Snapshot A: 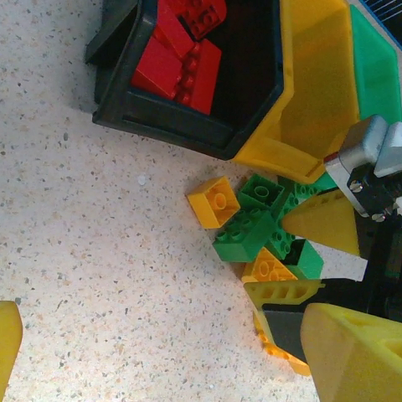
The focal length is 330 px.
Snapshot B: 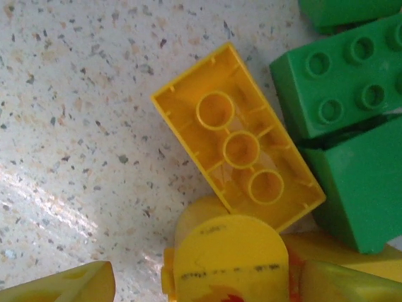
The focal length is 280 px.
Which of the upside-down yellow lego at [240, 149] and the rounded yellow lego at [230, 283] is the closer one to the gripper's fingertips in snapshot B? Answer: The rounded yellow lego
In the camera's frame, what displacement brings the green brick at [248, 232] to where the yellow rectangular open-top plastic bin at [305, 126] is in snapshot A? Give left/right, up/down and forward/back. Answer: 0.080 meters right, 0.103 meters up, 0.071 meters forward
